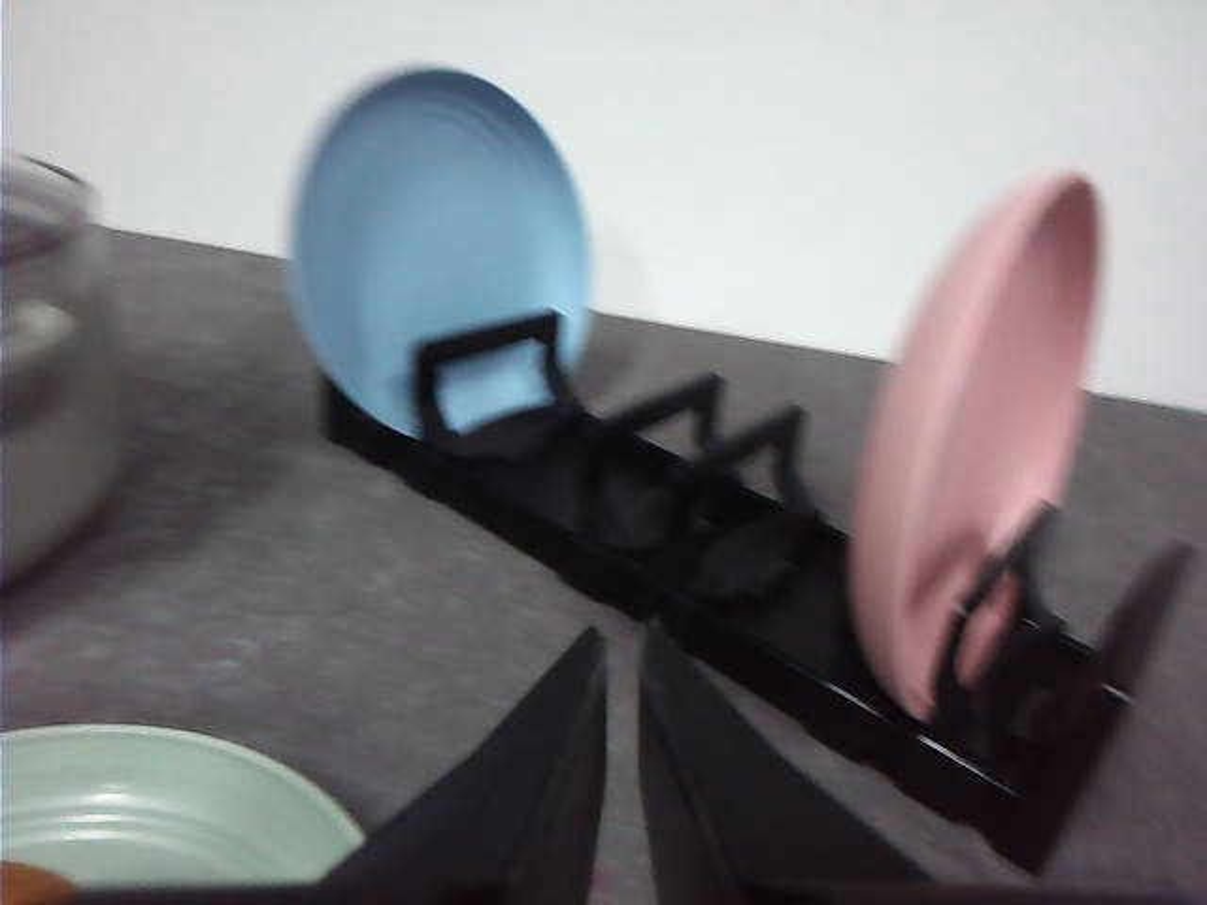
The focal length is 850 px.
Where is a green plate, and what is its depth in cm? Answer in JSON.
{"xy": [110, 806], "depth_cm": 24.5}
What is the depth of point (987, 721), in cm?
30.2
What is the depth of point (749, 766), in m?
0.09
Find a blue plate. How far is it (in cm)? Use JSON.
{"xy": [438, 217], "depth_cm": 47.2}
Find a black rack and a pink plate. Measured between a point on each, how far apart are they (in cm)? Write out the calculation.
Black rack: pixel (693, 575), depth ≈ 35.9 cm
Pink plate: pixel (974, 432), depth ≈ 36.0 cm
Difference in the image plane ≈ 13.3 cm
Depth difference = 36.0 − 35.9 = 0.1 cm
Straight-line distance = √(difference in the image plane² + depth difference²) = √(13.3² + 0.1²) = 13.3 cm
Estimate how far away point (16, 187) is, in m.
0.38
